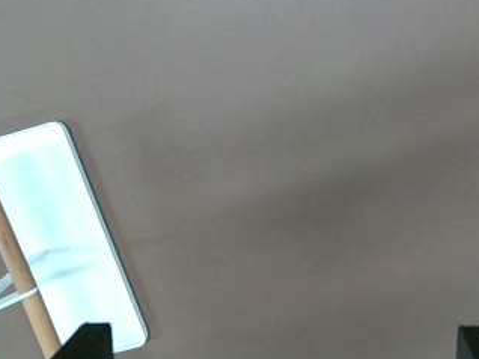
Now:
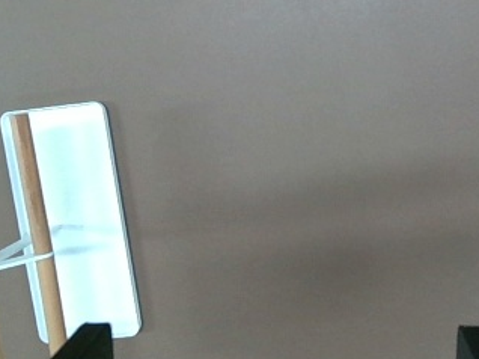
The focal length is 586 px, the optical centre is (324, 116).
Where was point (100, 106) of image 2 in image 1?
[59, 125]
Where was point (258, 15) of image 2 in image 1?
[204, 3]
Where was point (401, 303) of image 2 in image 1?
[403, 270]
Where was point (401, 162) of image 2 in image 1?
[380, 130]
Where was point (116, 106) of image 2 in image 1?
[76, 122]
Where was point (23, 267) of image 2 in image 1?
[17, 297]
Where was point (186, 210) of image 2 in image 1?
[169, 214]
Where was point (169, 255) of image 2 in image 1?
[161, 262]
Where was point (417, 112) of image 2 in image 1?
[389, 76]
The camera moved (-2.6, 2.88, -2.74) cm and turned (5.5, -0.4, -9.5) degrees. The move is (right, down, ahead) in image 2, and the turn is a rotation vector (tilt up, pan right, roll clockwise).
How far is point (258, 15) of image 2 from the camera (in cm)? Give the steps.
Same point in image 1: (204, 3)
Lens distortion: small
Without the rotation = (204, 3) rotated by (-5.5, 0.4, 9.5) degrees = (225, 43)
Disparity in x = 225 - 258 = -33 px
Pixels from centre = 225 - 324 = -99 px
Depth = (focal length × move right - pixels from centre × move ahead) / disparity = (586 × (-2.6) - (-99) × (-2.74)) / (-33) = (-1523.6 - 271.26) / (-33) = -1794.86 / (-33) = 54.4 cm
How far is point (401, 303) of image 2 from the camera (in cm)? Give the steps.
Same point in image 1: (403, 270)
Lens distortion: small
Without the rotation = (403, 270) rotated by (-5.5, 0.4, 9.5) degrees = (378, 344)
Disparity in y = 344 - 303 = 41 px
Pixels from centre = 344 - 116 = 228 px
Depth = (focal length × move down - pixels from centre × move ahead) / disparity = (586 × 2.88 - 228 × (-2.74)) / 41 = (1687.68 - (-624.72)) / 41 = 2312.4 / 41 = 56.4 cm
